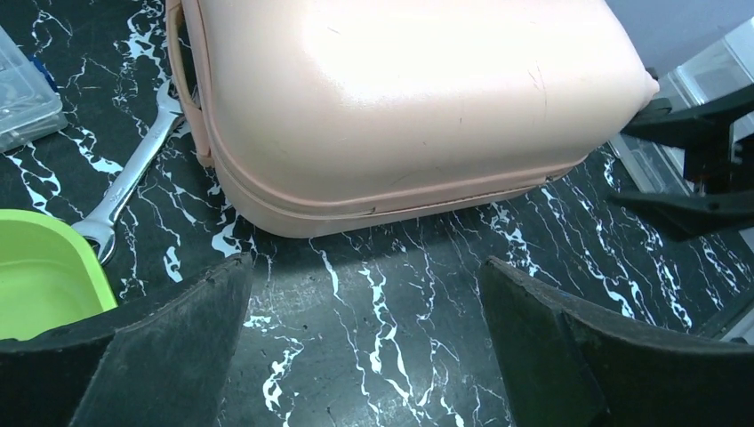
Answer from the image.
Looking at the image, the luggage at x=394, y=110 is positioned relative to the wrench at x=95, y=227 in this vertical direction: up.
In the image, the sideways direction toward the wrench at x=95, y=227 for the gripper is left.
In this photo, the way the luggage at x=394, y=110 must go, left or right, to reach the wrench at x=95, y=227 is left.
